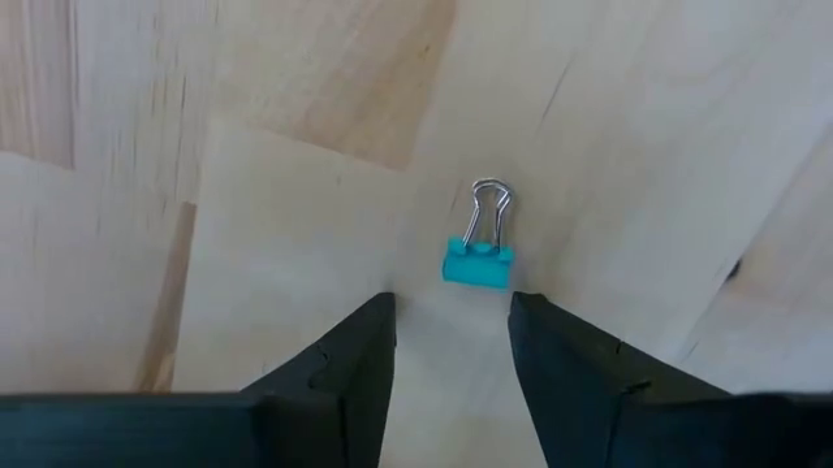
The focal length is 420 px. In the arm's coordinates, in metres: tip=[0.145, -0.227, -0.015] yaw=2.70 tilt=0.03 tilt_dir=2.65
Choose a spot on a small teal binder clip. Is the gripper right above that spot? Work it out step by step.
Small teal binder clip: at (478, 251)
Going straight down, the gripper lands at: (458, 311)
Offset right in the picture ≈ 0.004 m
Offset up in the picture ≈ 0.019 m
Picture right, in the arm's axes = (cos(yaw), sin(yaw)) = (cos(2.70), sin(2.70)) = (-0.904, 0.427)
Picture up, in the arm's axes = (-sin(yaw), cos(yaw)) = (-0.427, -0.904)
Move = offset right × picture right + offset up × picture up = 0.004 × (-0.904, 0.427) + 0.019 × (-0.427, -0.904) = (-0.012, -0.015) m
Target = tip + move = (0.145, -0.227) + (-0.012, -0.015) = (0.133, -0.242) m
Length of the move = √((-0.012)² + (-0.015)²) = 0.019 m
Lined up (within 0.02 m)? 0.019 < 0.02, so yes
